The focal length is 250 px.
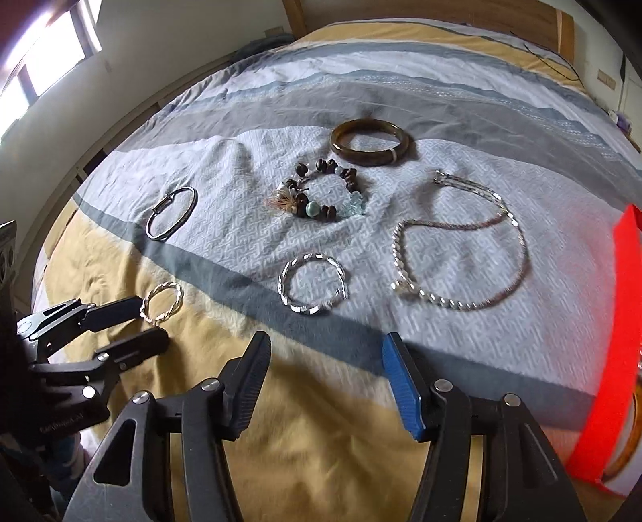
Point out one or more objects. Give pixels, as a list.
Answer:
- silver necklace (401, 257)
- red box (610, 361)
- beaded bracelet (311, 209)
- brown bangle (361, 159)

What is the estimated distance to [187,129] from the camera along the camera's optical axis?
0.380 meters

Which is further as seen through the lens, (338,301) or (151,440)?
(338,301)

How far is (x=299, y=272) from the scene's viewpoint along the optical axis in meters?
0.146

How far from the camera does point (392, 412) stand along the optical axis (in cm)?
9.8

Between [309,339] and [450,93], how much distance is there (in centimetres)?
37.1

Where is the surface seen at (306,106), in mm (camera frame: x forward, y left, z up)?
(278, 27, 224)

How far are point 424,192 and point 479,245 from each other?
2.19 inches

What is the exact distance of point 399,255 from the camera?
140 millimetres

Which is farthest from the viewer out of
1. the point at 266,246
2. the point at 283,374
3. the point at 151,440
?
the point at 266,246

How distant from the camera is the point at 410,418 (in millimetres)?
69

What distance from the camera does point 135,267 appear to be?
183 mm

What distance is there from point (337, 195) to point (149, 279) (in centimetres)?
17.1

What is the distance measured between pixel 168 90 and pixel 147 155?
49.79 inches

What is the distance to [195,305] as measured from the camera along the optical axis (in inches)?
5.83

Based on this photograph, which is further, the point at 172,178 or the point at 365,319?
the point at 172,178

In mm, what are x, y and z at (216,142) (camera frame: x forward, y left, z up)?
(272, 146, 173)

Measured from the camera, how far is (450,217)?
14.6cm
